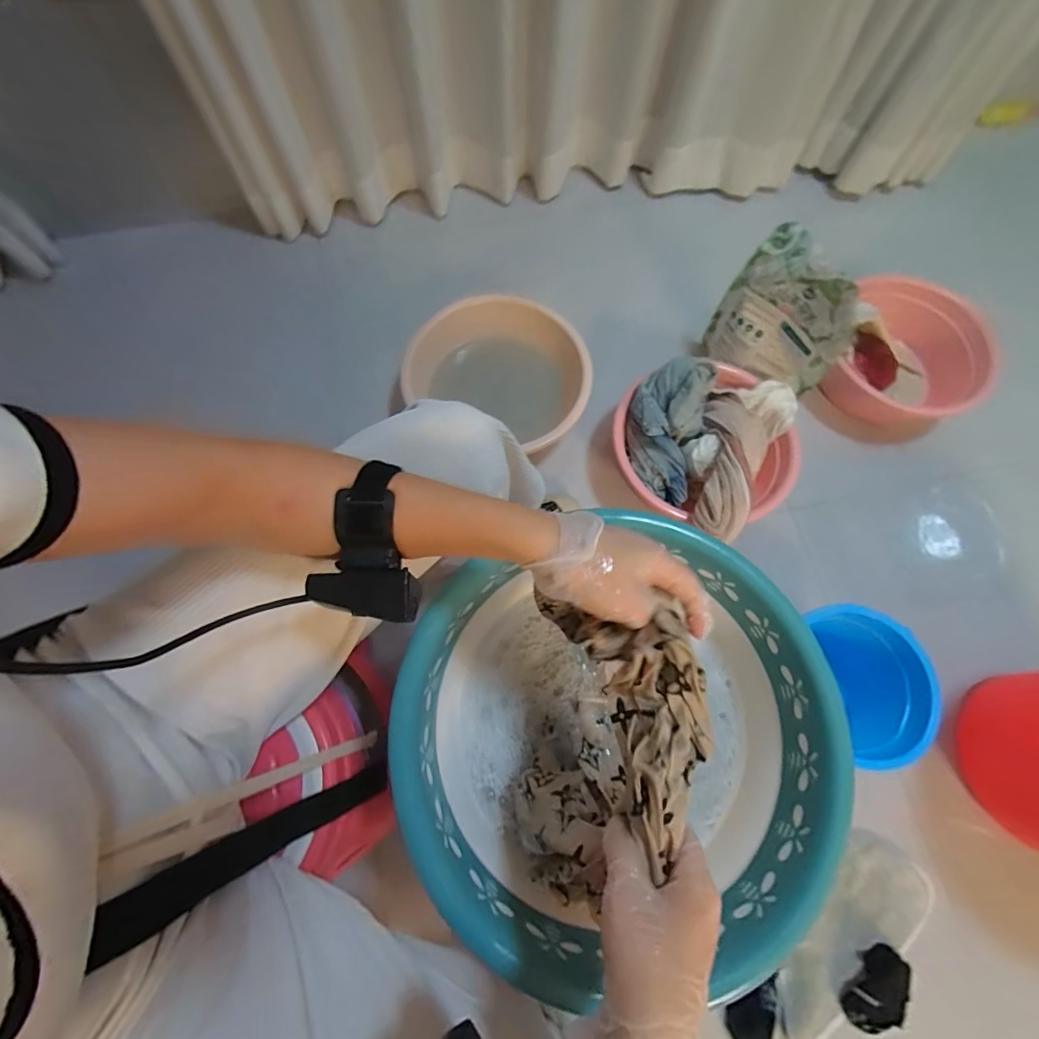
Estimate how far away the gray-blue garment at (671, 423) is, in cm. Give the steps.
Edge pixels: (693, 356), (661, 500)
Real span: about 24.4 cm
Span in the image = sqrt((693 - 661)^2 + (500 - 356)^2) = 148 px
Focal length: about 470 px
Depth = focal length * real span / span in the image = 470 * 24.4 / 148 = 77.5 cm
